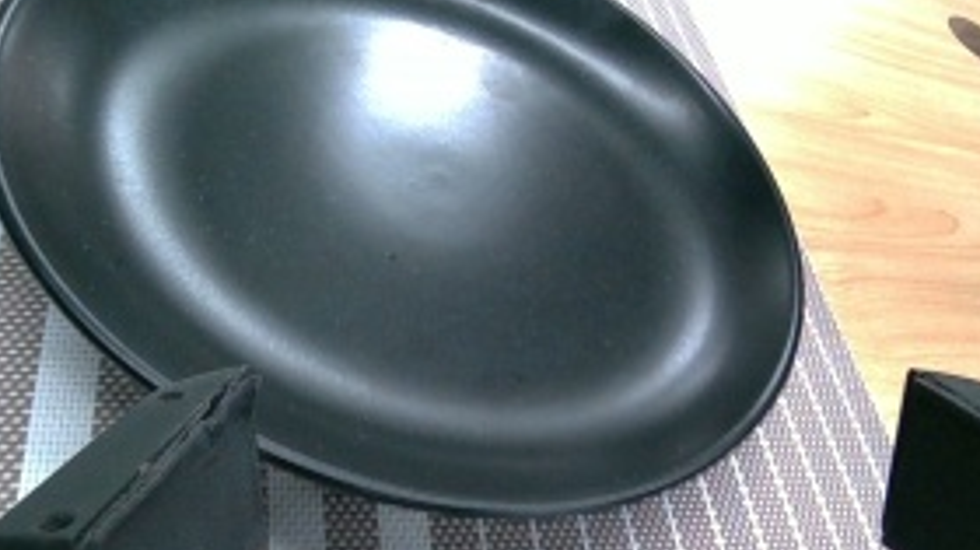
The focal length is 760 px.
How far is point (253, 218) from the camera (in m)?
0.19
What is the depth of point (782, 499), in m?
0.21
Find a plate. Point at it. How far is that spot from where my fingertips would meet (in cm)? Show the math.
Where the fingertips would meet: pixel (572, 415), depth ≈ 11.4 cm
Plate: pixel (414, 208), depth ≈ 21.0 cm
Forward = object depth − fingertip depth = 21.0 − 11.4 = 9.6 cm
Right of the fingertips ≈ -3.5 cm
Down from the fingertips ≈ -5.1 cm
Distance = √(forward² + right² + down²) = √(9.6² + (-3.5)² + (-5.1)²) = 11.4 cm
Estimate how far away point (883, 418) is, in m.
0.24
